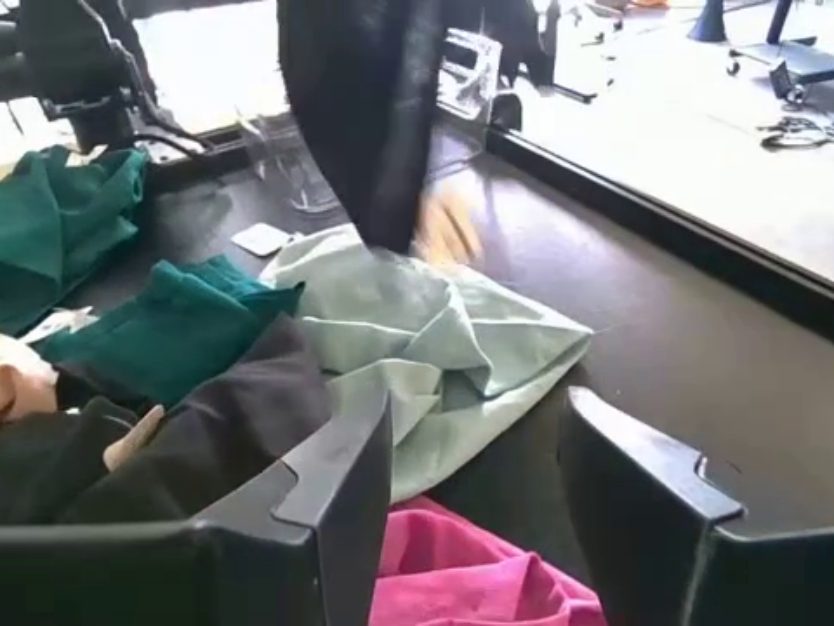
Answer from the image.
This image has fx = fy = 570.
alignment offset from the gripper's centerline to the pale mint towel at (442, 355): 0.1 inches to the left, then 3.2 inches down
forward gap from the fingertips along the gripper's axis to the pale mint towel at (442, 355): 7.9 inches
